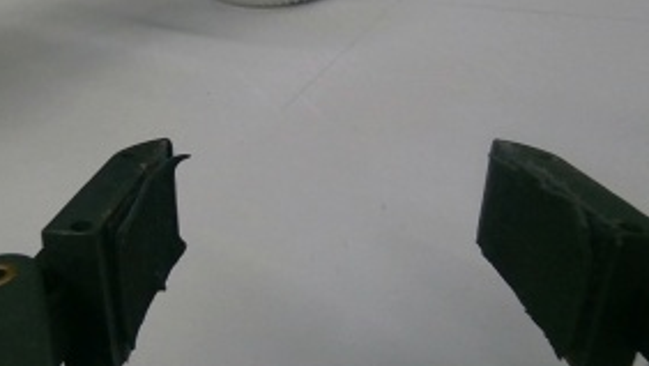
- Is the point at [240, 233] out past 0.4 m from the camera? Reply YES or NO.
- NO.
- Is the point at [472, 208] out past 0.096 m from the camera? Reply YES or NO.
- YES.
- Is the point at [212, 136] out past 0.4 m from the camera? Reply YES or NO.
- NO.
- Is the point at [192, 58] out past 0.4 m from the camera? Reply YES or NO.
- NO.
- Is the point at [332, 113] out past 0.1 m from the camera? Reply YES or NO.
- YES.
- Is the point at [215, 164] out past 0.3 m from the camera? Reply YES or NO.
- NO.
